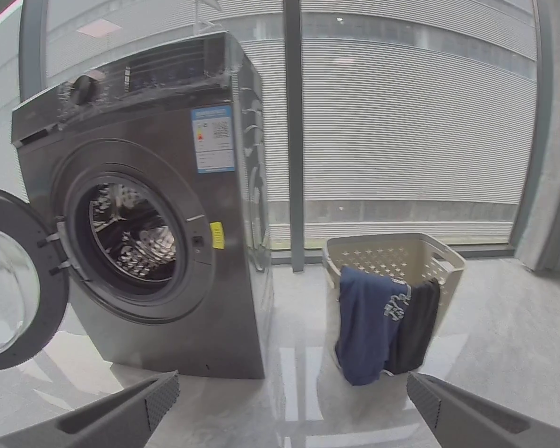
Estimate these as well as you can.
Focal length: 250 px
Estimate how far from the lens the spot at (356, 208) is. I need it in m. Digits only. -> 1.261
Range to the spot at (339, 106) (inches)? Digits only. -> 42.7
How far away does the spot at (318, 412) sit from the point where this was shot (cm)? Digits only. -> 53.5
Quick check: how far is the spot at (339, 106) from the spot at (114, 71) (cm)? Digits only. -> 95.9
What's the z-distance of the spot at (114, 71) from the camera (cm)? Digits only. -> 36.1
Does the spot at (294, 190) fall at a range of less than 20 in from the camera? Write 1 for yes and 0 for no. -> 0
